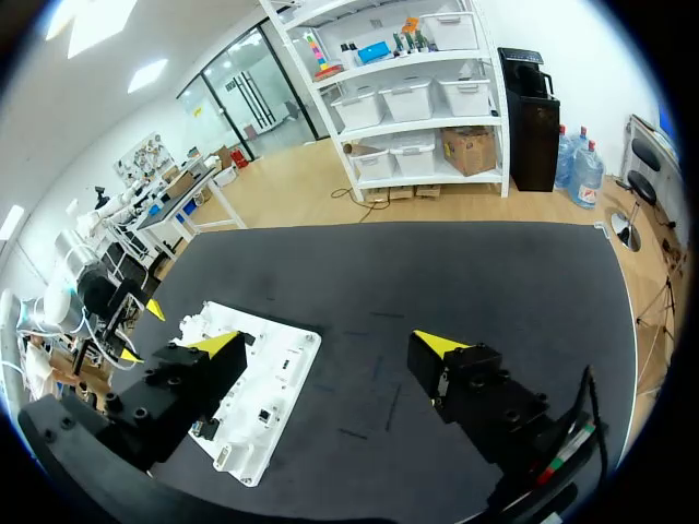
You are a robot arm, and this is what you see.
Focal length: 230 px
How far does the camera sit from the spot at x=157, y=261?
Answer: 268.7 cm
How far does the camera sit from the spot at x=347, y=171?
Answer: 155.0 cm
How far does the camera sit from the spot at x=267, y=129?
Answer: 319.4 cm
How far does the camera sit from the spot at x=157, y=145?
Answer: 255.4 cm
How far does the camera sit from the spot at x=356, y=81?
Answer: 137.2 cm
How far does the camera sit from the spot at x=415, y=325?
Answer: 26.7 cm
